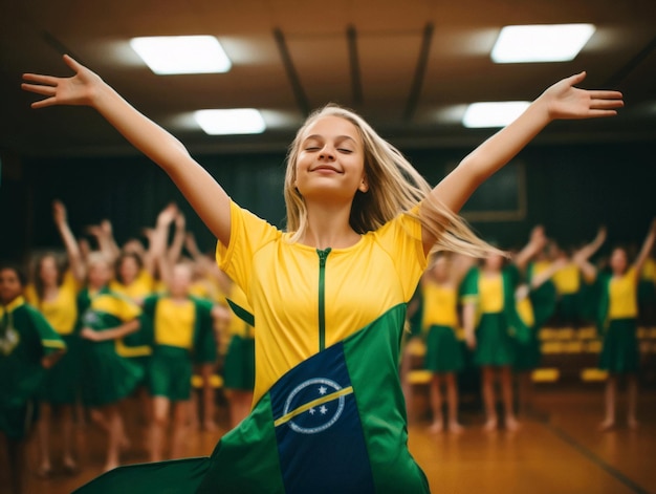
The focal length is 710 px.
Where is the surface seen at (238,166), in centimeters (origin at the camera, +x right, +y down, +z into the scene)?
(-125, -112, 993)

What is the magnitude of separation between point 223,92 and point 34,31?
6.68 ft

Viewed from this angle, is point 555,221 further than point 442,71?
Yes

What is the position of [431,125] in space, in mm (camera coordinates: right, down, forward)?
(1198, -1411, 8281)

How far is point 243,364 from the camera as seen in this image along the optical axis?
527 centimetres

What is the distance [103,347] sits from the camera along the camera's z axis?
488 cm

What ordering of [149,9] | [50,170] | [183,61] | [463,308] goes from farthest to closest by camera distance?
[50,170], [463,308], [183,61], [149,9]

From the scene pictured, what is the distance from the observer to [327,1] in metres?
4.59

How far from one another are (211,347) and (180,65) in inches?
88.7

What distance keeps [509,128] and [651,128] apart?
17.9 ft

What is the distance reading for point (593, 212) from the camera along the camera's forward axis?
32.2 ft

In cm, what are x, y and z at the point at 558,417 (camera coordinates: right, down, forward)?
(214, 159, 663)

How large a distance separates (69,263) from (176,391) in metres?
1.50

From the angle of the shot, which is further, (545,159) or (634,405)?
(545,159)

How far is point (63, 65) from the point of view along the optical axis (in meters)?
4.73

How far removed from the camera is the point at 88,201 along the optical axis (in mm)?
9883

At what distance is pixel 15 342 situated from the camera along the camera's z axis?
351 cm

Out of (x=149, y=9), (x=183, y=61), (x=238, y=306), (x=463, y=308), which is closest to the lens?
(x=238, y=306)

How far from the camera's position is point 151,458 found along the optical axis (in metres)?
4.93

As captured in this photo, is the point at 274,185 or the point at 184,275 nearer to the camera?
the point at 184,275

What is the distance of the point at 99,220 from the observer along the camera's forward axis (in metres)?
9.79

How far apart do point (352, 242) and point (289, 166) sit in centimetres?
28

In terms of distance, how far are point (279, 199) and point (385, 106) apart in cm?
268
